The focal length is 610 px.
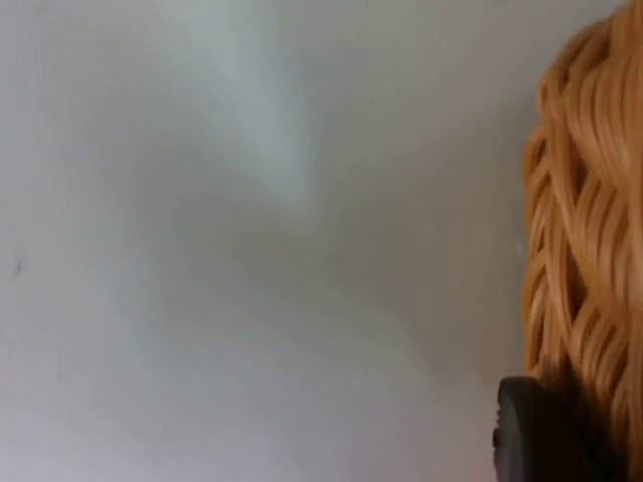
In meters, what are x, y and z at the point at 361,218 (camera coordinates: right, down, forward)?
(0.007, -0.007, 0.128)

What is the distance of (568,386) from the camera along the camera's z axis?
109 mm

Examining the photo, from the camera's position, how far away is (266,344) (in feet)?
0.419

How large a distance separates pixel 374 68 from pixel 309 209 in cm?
3.1

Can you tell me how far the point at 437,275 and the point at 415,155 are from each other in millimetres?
27

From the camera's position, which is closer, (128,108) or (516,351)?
(128,108)

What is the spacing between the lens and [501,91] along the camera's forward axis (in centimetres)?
13.1

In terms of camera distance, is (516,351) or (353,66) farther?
(516,351)

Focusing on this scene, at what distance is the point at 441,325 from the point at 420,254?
0.68 inches

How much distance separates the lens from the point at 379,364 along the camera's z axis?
136mm

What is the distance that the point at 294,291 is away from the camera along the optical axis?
12.7cm

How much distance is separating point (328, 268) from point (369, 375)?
0.086ft

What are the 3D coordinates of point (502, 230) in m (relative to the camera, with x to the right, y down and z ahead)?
(0.039, -0.005, 0.136)

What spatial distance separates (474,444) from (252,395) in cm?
5.5

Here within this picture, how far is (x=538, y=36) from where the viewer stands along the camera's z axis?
0.430ft

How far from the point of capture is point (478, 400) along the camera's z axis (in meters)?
0.143

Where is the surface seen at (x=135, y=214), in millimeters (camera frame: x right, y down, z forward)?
(-36, -7, 117)

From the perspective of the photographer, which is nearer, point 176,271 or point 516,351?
point 176,271

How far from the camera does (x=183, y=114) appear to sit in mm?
116

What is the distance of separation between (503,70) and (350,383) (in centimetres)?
7.4

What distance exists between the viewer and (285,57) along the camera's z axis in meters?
0.118
